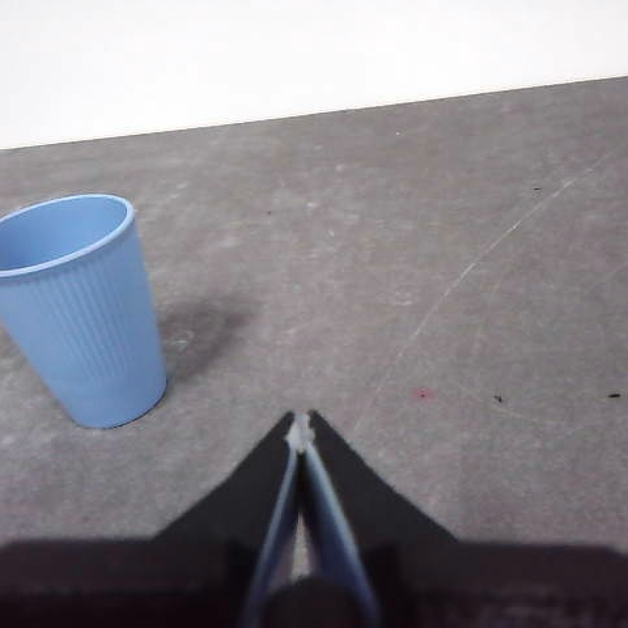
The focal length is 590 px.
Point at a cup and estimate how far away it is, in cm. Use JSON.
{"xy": [58, 268], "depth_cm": 25.3}
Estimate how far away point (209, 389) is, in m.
0.331
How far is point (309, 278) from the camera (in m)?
0.414
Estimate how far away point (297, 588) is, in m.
0.090
